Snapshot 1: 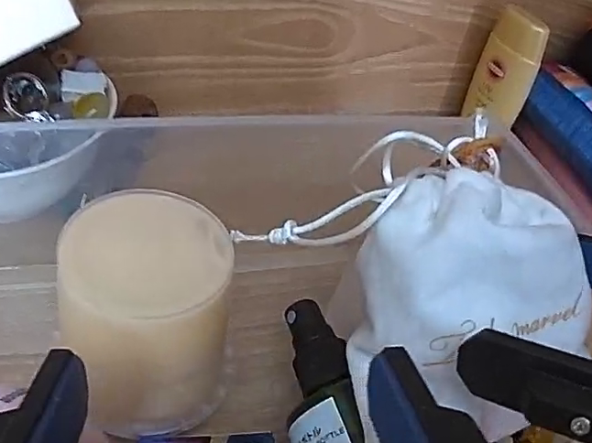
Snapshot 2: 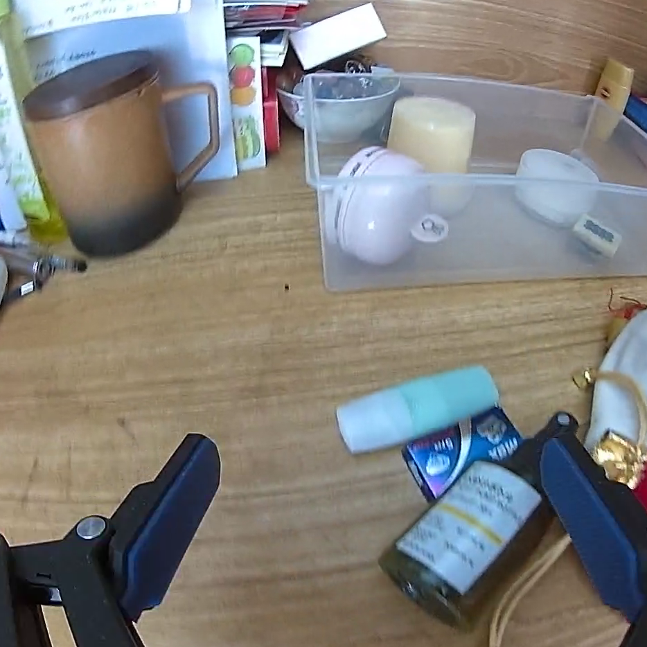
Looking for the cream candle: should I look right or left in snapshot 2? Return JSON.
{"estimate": "right"}
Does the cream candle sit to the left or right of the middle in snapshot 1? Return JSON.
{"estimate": "left"}
